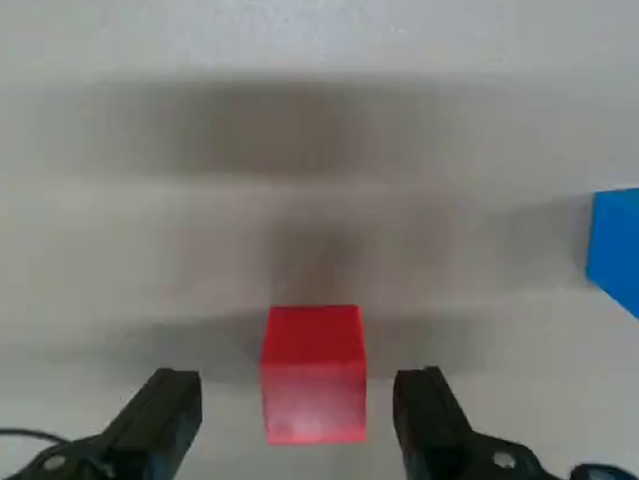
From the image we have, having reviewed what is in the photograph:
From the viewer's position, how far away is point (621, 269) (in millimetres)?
152

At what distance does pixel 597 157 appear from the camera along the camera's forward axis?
15.7cm

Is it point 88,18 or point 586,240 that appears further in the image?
point 586,240

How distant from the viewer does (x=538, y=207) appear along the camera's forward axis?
0.164m

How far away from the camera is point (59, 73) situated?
14.3cm

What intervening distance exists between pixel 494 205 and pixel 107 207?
0.138 metres

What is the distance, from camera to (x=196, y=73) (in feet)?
0.473

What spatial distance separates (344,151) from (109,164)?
0.262 feet

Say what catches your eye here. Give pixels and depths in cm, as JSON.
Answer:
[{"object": "red block", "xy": [315, 374], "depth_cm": 14.6}]

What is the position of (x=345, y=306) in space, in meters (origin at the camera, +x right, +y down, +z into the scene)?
(0.010, 0.026, 0.176)

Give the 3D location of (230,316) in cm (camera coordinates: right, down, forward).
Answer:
(-3.5, 3.0, 17.8)

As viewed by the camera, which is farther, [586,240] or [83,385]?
[83,385]

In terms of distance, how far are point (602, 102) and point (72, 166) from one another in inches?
7.13

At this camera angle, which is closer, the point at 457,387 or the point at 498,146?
the point at 498,146

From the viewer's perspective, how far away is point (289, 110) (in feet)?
0.488

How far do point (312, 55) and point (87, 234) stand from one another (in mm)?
101

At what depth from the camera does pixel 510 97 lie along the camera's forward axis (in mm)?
149

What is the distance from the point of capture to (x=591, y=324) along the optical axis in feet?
0.604
